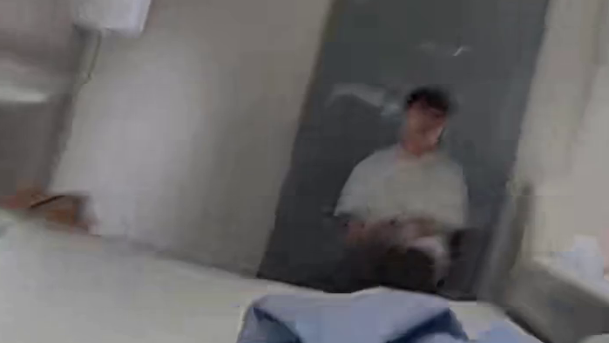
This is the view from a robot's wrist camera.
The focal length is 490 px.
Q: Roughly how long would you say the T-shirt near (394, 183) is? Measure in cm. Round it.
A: Approximately 50 cm.
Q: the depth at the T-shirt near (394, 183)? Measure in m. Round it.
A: 1.97 m.
